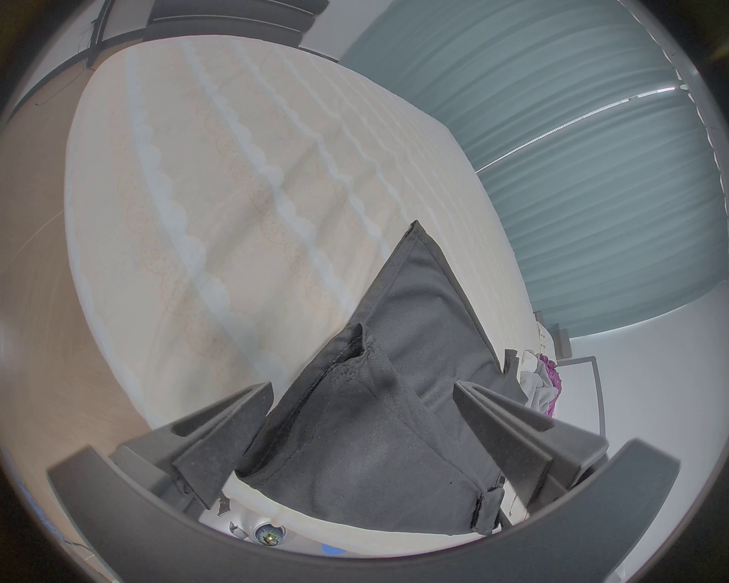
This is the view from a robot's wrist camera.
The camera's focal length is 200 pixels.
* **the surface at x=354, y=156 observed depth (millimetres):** 216
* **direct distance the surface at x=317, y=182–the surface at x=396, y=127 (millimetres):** 339
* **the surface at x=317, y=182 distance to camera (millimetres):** 166
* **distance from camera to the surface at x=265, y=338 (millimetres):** 112
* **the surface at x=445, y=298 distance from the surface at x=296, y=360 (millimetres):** 206
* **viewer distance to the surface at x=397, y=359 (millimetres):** 173
